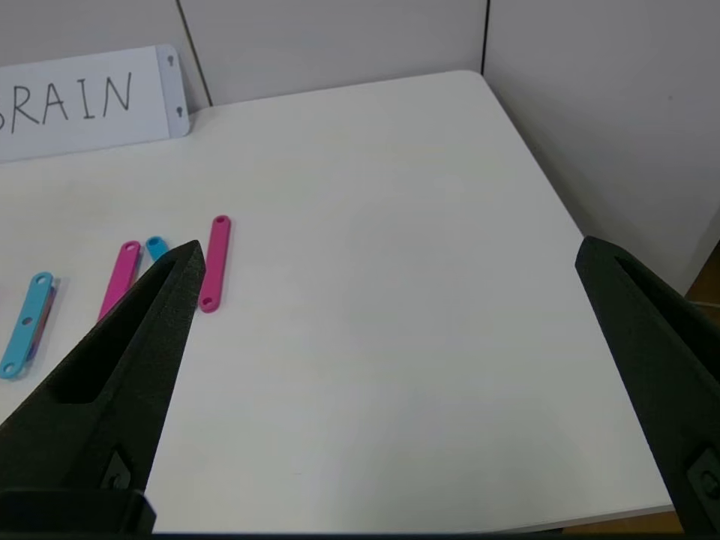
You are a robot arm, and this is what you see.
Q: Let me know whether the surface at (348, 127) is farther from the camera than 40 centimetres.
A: yes
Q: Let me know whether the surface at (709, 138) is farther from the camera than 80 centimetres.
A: no
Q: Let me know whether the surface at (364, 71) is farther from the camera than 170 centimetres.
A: no
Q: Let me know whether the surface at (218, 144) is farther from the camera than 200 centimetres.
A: no
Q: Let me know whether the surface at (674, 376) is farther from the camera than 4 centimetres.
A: yes
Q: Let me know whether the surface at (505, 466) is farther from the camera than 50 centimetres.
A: no
